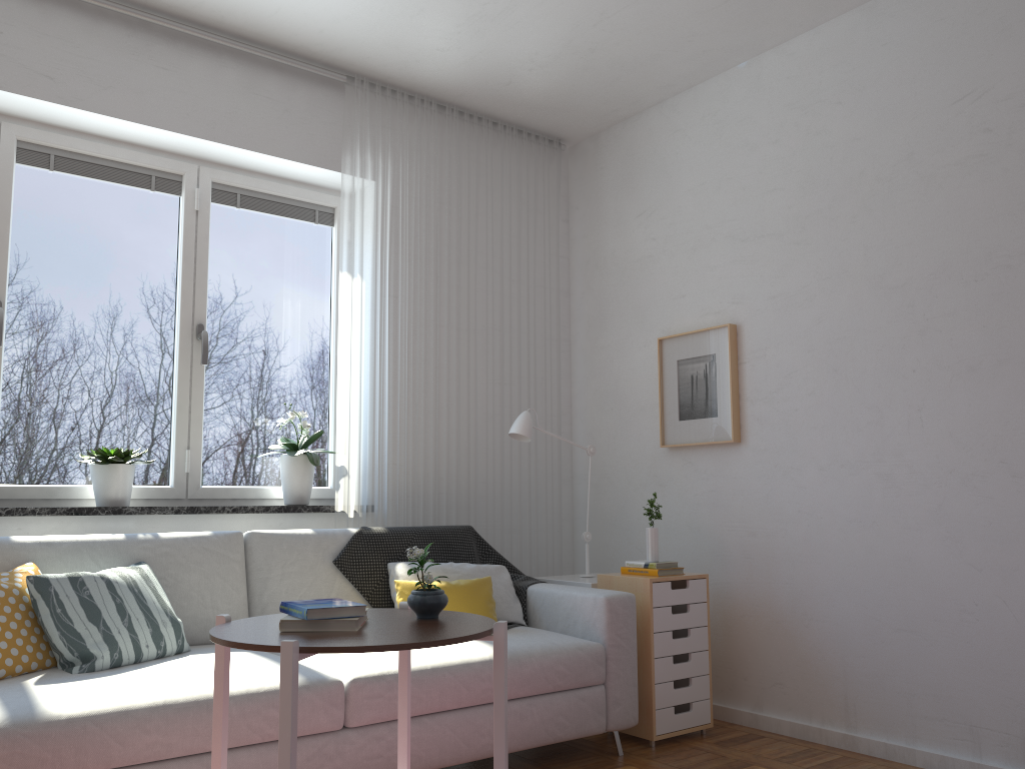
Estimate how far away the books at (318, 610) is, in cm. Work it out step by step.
Edge pixels: (279, 610), (366, 607)
Real size ≈ 18.9 cm
Apparent size = √((366 - 279)² + (610 - 607)²) = 87 px
Focal length ≈ 890 px
Depth = focal length · real size / apparent size = 890 · 18.9 / 87 = 193.3 cm
